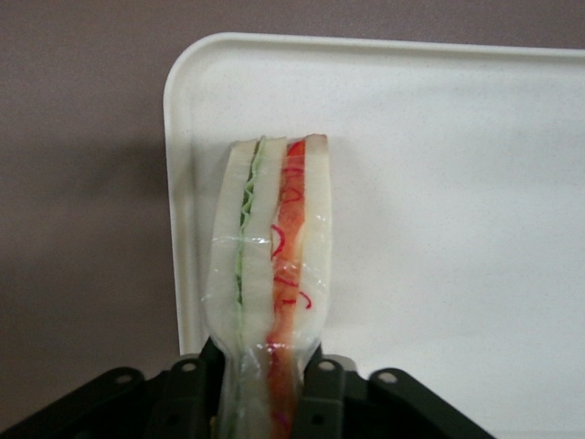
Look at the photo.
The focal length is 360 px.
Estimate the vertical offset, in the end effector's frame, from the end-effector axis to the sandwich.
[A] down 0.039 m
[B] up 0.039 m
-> [B]
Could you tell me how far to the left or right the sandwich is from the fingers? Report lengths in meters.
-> right 0.003 m
